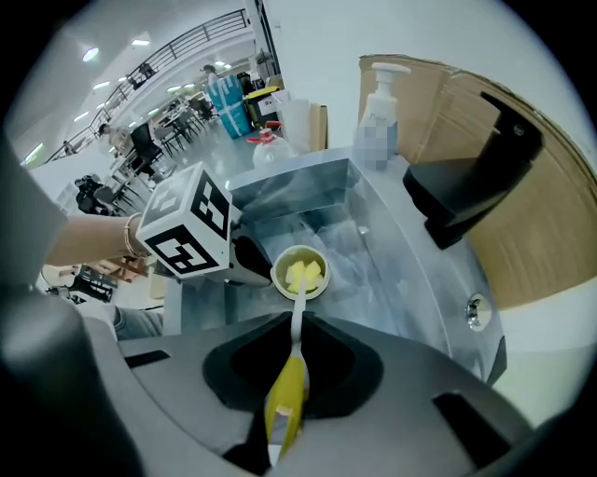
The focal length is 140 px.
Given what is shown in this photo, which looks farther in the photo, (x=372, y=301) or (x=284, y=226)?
(x=284, y=226)

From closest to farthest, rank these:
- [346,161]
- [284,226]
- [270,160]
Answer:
[346,161] → [284,226] → [270,160]

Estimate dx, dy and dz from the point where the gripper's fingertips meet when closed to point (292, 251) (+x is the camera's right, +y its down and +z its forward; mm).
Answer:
(-3, -37, 140)

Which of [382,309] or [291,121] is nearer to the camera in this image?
[382,309]

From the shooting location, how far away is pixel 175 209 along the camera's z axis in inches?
3.17

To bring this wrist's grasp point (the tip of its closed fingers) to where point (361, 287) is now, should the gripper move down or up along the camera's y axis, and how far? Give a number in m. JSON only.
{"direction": "down", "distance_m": 0.039}

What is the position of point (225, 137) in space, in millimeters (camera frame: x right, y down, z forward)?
(-1332, -1916, 2048)

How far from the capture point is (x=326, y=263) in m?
0.23

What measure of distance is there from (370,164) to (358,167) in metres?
0.02

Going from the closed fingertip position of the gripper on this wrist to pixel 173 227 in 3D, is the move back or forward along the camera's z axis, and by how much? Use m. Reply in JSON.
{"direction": "back", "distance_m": 0.024}

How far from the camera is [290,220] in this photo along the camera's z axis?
1.186ft

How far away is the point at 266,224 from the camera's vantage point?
0.36 m

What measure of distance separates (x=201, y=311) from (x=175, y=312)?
0.160ft

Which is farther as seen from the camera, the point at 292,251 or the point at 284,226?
the point at 284,226

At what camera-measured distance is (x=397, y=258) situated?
18.9 centimetres

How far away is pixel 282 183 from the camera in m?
0.28

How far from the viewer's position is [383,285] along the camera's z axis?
0.25 m

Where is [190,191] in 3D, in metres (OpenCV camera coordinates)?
(-0.080, -0.038, 0.087)

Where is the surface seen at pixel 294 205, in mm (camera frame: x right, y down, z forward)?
(-10, -92, 345)

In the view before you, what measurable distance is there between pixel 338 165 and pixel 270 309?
0.33 m

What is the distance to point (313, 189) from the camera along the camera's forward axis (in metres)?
0.31

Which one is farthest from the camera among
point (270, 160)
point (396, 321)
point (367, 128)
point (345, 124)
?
point (270, 160)

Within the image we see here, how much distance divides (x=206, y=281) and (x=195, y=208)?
0.680 ft

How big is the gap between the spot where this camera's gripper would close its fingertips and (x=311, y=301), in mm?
174

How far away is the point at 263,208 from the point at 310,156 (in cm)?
16.0

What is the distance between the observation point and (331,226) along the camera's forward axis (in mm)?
338

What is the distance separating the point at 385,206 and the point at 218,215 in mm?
219
